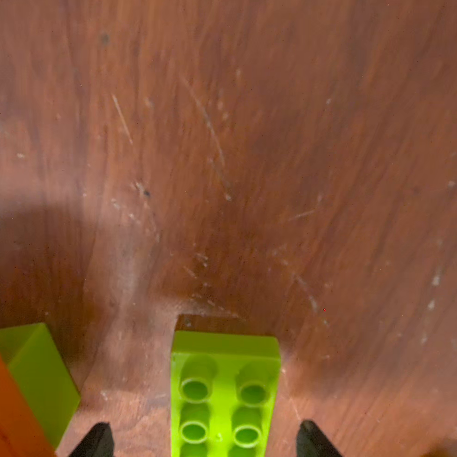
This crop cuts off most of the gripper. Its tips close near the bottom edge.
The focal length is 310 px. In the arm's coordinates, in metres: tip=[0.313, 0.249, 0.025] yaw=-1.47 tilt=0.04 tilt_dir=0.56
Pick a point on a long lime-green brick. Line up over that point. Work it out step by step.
Long lime-green brick: pixel (222, 420)
Where the gripper would land: (210, 438)
Offset right in the image ≈ 0.004 m
Offset up in the image ≈ 0.006 m
Image right, in the arm's axes = (cos(yaw), sin(yaw)) = (cos(-1.47), sin(-1.47)) = (0.101, -0.995)
Image up, in the arm's axes = (-sin(yaw), cos(yaw)) = (0.995, 0.101)
Move = offset right × image right + offset up × image up = 0.004 × (0.101, -0.995) + 0.006 × (0.995, 0.101) = (0.006, -0.003) m
Goal = tip + move = (0.313, 0.249) + (0.006, -0.003) = (0.319, 0.246) m
Distance to move = √(0.006² + (-0.003)²) = 0.007 m
Lined up to begin with (within 0.02 m)? 0.007 < 0.02, so yes
